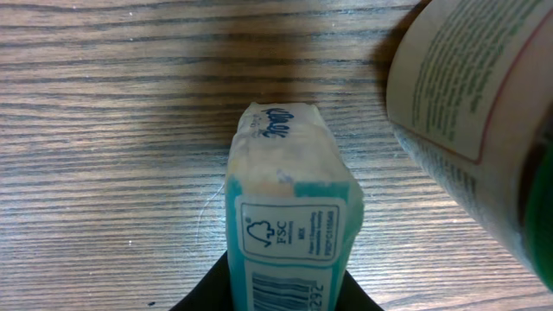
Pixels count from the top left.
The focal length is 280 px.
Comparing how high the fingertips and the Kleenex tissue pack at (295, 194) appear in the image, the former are lower.
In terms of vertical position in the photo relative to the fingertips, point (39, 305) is further down.
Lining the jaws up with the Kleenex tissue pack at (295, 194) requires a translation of 0.004 metres right and 0.042 metres up.
